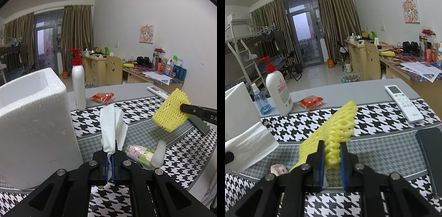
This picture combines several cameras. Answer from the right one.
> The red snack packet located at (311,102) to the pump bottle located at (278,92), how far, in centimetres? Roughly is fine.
11 centimetres.
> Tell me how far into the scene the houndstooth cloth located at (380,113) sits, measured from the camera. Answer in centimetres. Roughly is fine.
30 centimetres.
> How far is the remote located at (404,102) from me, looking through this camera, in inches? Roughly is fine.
11 inches.
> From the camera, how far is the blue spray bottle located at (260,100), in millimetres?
374 millimetres.
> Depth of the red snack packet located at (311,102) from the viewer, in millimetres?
359 millimetres.
